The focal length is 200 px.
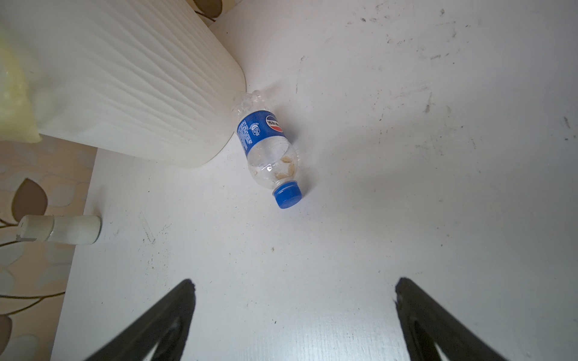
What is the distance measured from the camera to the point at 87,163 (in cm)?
64.2

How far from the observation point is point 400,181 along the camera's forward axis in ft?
0.691

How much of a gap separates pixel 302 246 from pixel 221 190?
0.538ft

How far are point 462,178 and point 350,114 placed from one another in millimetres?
131

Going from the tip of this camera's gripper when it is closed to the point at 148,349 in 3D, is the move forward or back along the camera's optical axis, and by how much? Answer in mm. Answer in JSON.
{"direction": "back", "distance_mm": 25}

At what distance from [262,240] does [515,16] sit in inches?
13.87

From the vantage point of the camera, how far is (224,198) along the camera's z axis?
0.320 meters

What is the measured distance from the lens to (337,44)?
28.8cm

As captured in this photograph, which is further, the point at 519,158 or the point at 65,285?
the point at 65,285

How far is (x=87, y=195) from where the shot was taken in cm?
63.1

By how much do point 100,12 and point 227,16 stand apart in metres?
0.331

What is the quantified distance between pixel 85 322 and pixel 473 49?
0.766 m

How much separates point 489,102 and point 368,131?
110 millimetres

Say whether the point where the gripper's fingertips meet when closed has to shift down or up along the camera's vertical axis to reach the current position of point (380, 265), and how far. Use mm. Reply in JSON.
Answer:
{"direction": "down", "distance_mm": 31}

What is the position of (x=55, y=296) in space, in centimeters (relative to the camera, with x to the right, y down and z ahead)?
(-62.5, 29.2, 53.1)

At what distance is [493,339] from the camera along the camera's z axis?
0.508 ft

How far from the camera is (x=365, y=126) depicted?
0.793 ft

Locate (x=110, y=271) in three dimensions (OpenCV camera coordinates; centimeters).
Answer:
(-38.3, 18.5, 42.3)

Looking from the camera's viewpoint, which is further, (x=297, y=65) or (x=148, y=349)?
(x=297, y=65)

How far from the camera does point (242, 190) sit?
0.306 m

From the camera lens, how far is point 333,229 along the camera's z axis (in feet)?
0.753

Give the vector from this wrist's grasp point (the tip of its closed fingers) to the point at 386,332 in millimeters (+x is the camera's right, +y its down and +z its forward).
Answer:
(84, 83, 91)

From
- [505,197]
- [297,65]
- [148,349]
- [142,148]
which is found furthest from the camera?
[297,65]

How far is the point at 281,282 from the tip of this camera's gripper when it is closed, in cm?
16.3

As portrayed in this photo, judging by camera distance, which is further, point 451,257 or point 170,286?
point 170,286

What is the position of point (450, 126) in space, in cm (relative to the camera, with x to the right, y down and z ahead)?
(15.6, -4.7, 20.2)

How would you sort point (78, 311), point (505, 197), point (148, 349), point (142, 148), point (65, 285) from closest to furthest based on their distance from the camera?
point (148, 349)
point (505, 197)
point (142, 148)
point (78, 311)
point (65, 285)
